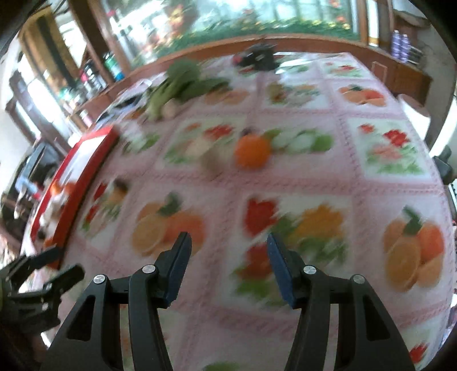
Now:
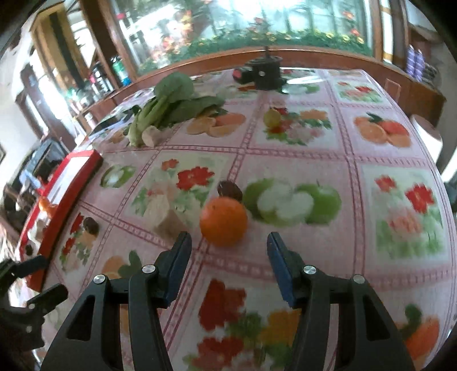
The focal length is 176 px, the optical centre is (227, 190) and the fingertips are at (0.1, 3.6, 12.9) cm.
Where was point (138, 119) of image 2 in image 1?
[154, 98]
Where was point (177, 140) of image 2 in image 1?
[195, 110]
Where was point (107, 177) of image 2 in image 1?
[129, 147]
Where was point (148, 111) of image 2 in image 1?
[162, 90]
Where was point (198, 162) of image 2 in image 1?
[219, 122]
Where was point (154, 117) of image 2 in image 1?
[170, 94]
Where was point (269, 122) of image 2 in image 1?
[270, 93]
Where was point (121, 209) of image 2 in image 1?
[151, 165]
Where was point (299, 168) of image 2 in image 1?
[299, 120]
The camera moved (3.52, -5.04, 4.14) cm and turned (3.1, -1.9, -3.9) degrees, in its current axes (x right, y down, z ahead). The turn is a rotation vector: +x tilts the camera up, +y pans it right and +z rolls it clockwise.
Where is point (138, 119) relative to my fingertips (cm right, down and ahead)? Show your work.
Same point in image 1: (154, 98)
Lens distortion: too large to triangulate
Depth by eye: about 25.3 cm
Right of the camera: about -14.9 cm
Down from the camera: about -11.9 cm
Offset = (right, down, depth) - fingertips = (-14.9, -11.9, 25.3) - (0.1, 3.6, 12.9) = (-15.0, -15.5, 12.4) cm
If I closed now, would that point be between the fingertips? no
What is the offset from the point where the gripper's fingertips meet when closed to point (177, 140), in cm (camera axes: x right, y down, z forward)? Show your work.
Same point in image 1: (195, 110)
Lens distortion: small
With the camera's turn undone = (195, 110) rotated by (-3.1, 1.9, 3.9) degrees = (207, 120)
Parallax in x = 207 - 177 = 30 px
Pixels from centre = 207 - 227 = -20 px
Depth = (focal length * move right - pixels from centre * move ahead) / parallax = (176 * 3.52 - (-20) * 4.14) / 30 = (619.52 - (-82.8)) / 30 = 702.32 / 30 = 23.4 cm
Right of the camera: about -6.9 cm
Down from the camera: about -7.0 cm
Offset = (right, down, depth) - fingertips = (-6.9, -7.0, 23.4) - (0.1, 3.6, 12.9) = (-7.0, -10.6, 10.5) cm
If I closed now, would that point be between the fingertips? no
